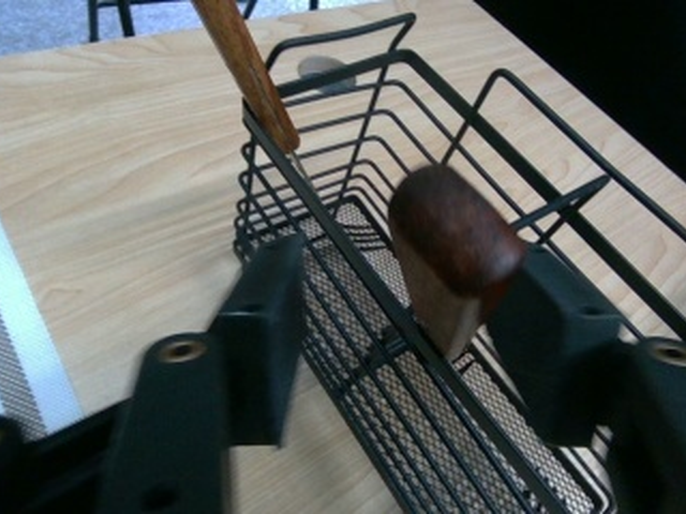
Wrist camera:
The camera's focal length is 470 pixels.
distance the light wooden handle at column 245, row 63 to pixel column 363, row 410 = 16.5 cm.
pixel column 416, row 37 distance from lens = 44.9 cm.
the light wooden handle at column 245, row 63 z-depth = 14.0 cm.
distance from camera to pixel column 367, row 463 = 22.4 cm.
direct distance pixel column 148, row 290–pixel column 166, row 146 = 10.6 cm.
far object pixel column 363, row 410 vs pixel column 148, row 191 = Pixel column 148, row 191.
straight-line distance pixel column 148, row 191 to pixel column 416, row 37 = 30.6 cm.
